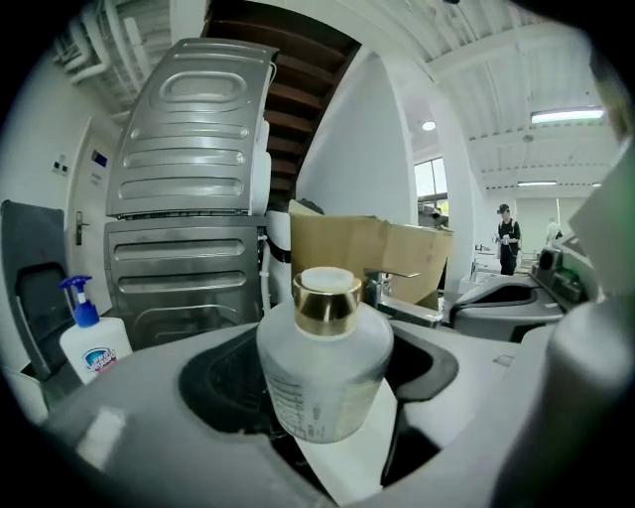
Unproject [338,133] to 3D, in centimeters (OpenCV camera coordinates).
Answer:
(18.3, -116.7, 125.1)

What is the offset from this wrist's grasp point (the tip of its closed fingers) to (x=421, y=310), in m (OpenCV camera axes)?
(0.157, 0.043, 0.099)

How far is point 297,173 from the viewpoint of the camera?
1.794 m

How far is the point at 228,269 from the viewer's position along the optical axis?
0.400m

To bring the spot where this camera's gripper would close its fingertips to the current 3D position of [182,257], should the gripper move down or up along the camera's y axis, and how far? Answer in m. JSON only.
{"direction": "up", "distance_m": 0.036}

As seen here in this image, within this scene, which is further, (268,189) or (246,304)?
(268,189)

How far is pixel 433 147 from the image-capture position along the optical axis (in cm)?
339.6

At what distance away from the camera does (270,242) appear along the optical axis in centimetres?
114.8

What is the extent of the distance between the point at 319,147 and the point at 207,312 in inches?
74.68

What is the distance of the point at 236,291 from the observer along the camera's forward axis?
0.416m

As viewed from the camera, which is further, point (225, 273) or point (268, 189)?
point (268, 189)

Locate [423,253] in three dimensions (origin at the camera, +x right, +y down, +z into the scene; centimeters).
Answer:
(30.9, 0.7, 39.9)

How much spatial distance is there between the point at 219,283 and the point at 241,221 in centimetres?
19.4

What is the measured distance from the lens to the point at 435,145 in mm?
3326

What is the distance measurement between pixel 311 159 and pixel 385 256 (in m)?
1.923

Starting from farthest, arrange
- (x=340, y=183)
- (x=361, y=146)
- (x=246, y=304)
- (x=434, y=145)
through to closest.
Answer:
(x=434, y=145)
(x=340, y=183)
(x=361, y=146)
(x=246, y=304)

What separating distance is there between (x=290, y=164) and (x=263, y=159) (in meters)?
1.469

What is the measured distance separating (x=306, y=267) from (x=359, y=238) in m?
0.267

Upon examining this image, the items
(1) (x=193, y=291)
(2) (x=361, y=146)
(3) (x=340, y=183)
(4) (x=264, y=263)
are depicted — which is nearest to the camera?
(1) (x=193, y=291)

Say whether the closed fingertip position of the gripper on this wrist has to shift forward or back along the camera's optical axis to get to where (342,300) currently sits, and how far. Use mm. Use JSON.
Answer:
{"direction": "back", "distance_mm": 46}

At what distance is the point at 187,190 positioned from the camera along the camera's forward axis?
0.319 metres

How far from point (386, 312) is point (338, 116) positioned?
1778mm

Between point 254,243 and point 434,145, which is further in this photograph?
point 434,145

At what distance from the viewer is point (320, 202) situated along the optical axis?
1.635 metres

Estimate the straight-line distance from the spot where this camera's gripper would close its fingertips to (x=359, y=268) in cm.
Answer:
26.5

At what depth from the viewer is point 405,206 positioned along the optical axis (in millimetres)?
789

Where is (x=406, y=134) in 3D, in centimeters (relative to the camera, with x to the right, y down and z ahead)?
(54.7, -74.6, 73.2)
